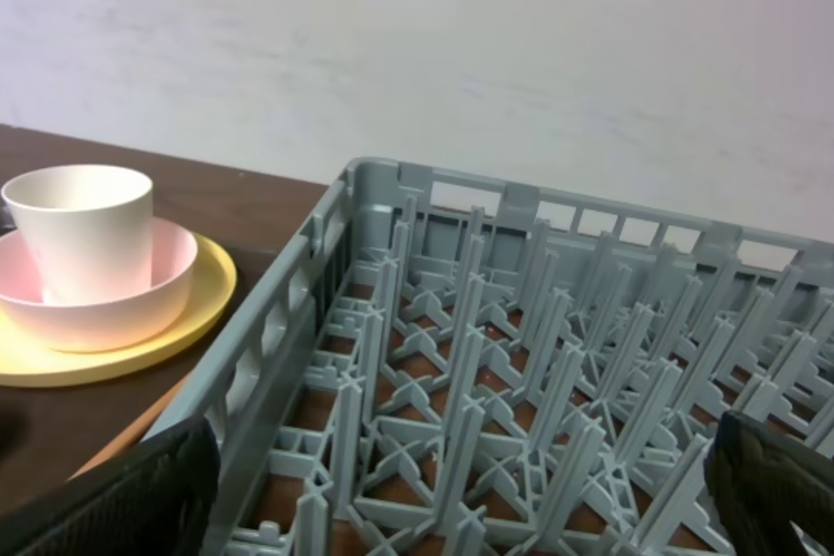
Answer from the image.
1. As the camera sees it, are both 'the gripper isn't left of the cup' and 'the cup isn't right of the gripper' true?
Yes
2. From the wrist camera's view, on which side of the gripper, left or right, could another object sit while sharing the cup's side?
Left
3. If you covered the half of the photo that does show the part of the yellow plate at (6, 360), which half would stay visible, right or left?
Right
